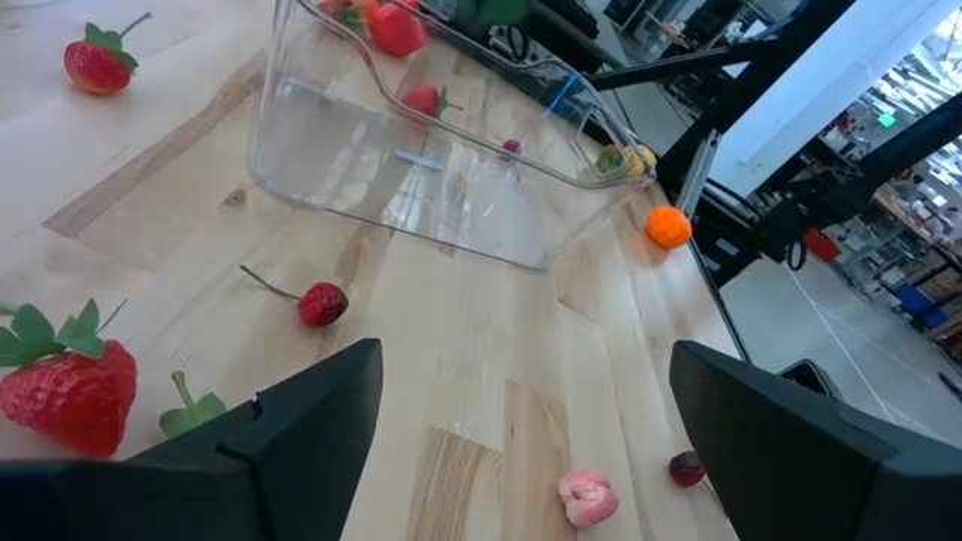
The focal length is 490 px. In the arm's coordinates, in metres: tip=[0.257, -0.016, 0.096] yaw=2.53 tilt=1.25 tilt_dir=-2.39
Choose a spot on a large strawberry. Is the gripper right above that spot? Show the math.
Large strawberry: at (68, 391)
Going straight down, the gripper lands at: (366, 511)
Gap right in the picture ≈ -0.092 m
Gap up in the picture ≈ 0.008 m
Picture right, in the arm's axes = (cos(yaw), sin(yaw)) = (cos(2.53), sin(2.53)) = (-0.819, 0.574)
Picture up, in the arm's axes = (-sin(yaw), cos(yaw)) = (-0.574, -0.819)
Move = gap right · picture right + gap up · picture up = -0.092 · (-0.819, 0.574) + 0.008 · (-0.574, -0.819) = (0.071, -0.059) m
Target = tip + move = (0.257, -0.016) + (0.071, -0.059) = (0.328, -0.075) m
Distance to move = √(0.071² + (-0.059)²) = 0.092 m
Lined up (within 0.02 m)? 0.092 ≥ 0.02, so no
